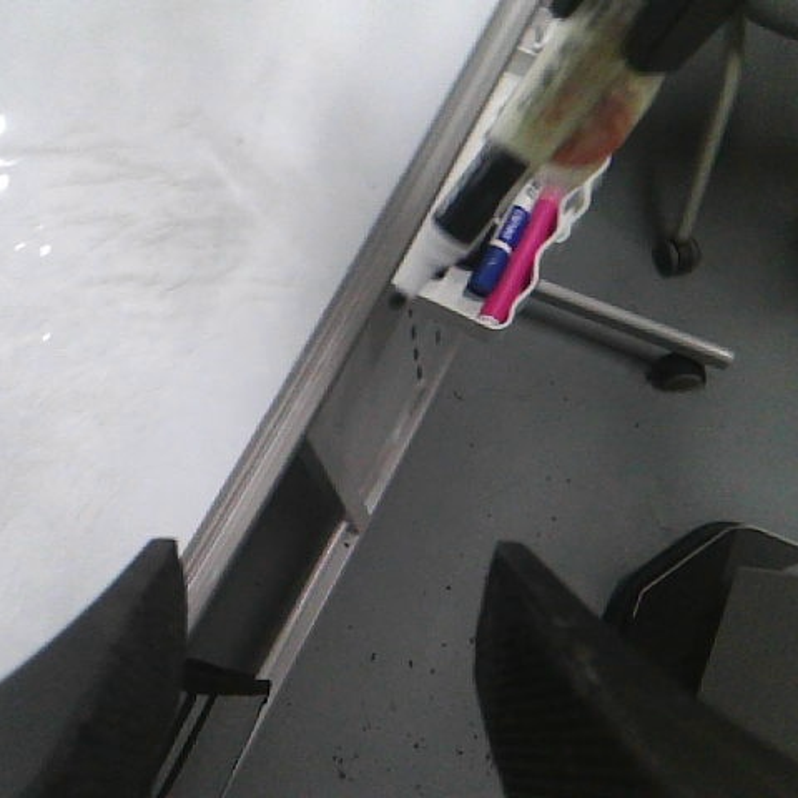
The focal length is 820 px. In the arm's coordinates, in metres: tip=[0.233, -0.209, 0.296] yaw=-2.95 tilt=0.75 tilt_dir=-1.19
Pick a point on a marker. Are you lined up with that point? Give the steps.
Marker: pixel (544, 215)
Going straight down, the gripper lands at: (440, 687)
Error right in the image ≈ 0.081 m
Error up in the image ≈ 0.272 m
Image right, in the arm's axes = (cos(yaw), sin(yaw)) = (cos(-2.95), sin(-2.95)) = (-0.982, -0.190)
Image up, in the arm's axes = (-sin(yaw), cos(yaw)) = (0.190, -0.982)
Move = error right × image right + error up × image up = 0.081 × (-0.982, -0.190) + 0.272 × (0.190, -0.982) = (-0.028, -0.282) m
Target = tip + move = (0.233, -0.209) + (-0.028, -0.282) = (0.205, -0.491) m
Length of the move = √((-0.028)² + (-0.282)²) = 0.283 m
Lined up (within 0.02 m)? 0.283 ≥ 0.02, so no
